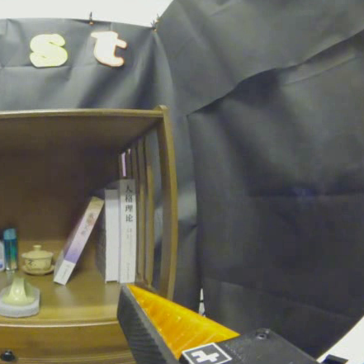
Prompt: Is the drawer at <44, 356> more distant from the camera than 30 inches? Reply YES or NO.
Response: NO.

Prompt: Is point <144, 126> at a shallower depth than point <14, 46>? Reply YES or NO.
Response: YES.

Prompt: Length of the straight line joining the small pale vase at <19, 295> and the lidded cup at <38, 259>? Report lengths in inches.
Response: 9.6 inches.

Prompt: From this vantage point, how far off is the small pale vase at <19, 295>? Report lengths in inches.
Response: 13.0 inches.

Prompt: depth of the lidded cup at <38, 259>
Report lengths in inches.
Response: 21.8 inches.

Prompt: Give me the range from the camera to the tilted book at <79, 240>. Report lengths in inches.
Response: 21.0 inches.

